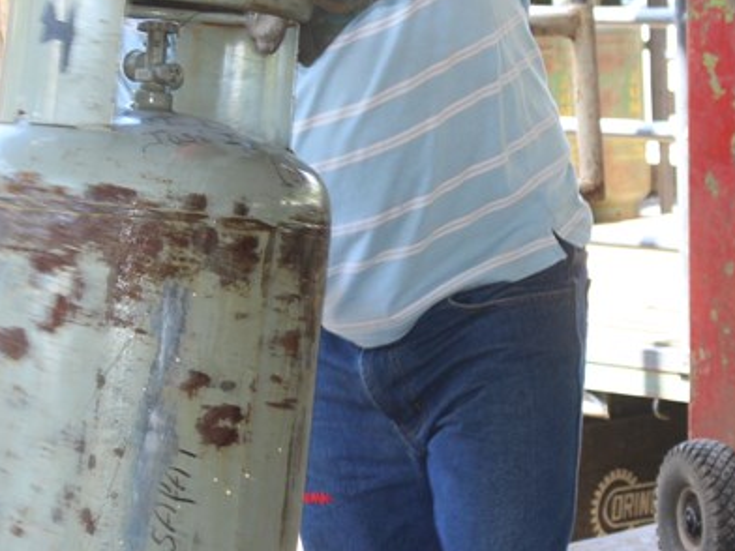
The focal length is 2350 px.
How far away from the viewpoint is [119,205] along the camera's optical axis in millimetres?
2278

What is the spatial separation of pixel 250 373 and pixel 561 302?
0.66m

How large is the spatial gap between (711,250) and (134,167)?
2963 millimetres

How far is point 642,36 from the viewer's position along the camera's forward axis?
1016 cm

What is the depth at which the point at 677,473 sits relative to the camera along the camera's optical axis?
4.83m

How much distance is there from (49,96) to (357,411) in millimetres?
782

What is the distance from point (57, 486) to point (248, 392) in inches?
8.2

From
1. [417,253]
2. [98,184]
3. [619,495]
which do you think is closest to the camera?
[98,184]

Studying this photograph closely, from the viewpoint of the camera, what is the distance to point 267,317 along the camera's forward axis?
2.35m

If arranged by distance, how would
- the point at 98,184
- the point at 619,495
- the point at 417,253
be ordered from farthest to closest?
the point at 619,495 > the point at 417,253 > the point at 98,184

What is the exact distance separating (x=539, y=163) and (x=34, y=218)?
2.71ft

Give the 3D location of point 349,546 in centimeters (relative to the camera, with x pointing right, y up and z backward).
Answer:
(-2, -35, -306)

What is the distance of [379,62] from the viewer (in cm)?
286

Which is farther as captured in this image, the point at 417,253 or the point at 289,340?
the point at 417,253

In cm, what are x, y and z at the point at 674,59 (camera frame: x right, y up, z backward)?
(117, 83, -894)

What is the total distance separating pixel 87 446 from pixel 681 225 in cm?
540

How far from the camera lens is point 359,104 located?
2.87 meters

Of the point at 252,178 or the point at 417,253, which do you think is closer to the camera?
the point at 252,178

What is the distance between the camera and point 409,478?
3015 millimetres

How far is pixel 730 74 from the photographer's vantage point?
4.97m

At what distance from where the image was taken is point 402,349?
2892 mm

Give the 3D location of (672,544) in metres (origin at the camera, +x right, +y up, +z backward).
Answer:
(0.63, -0.55, -4.86)

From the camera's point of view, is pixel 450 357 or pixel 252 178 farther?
pixel 450 357
